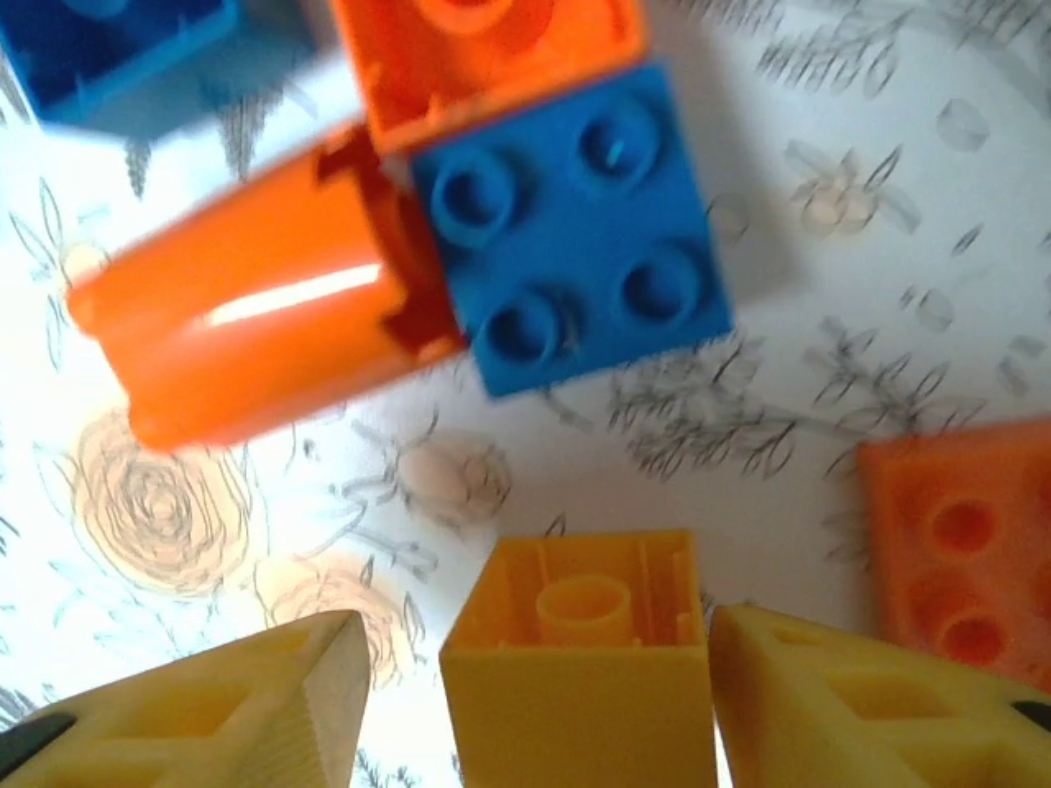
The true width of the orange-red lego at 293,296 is 1 inch.
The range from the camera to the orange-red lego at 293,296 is 3 inches.
